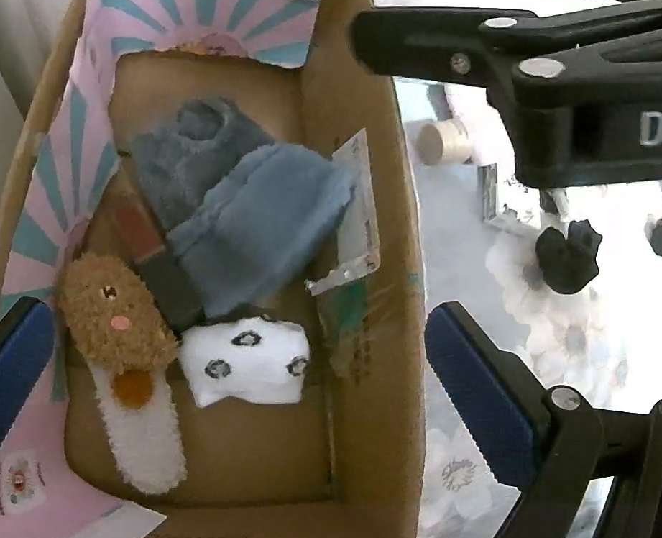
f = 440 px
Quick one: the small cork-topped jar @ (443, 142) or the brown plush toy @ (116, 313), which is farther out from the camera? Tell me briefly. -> The small cork-topped jar is more distant.
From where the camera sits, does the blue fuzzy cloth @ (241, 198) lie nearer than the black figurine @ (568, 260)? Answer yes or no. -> yes
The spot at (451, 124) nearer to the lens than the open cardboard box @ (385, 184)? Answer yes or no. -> no
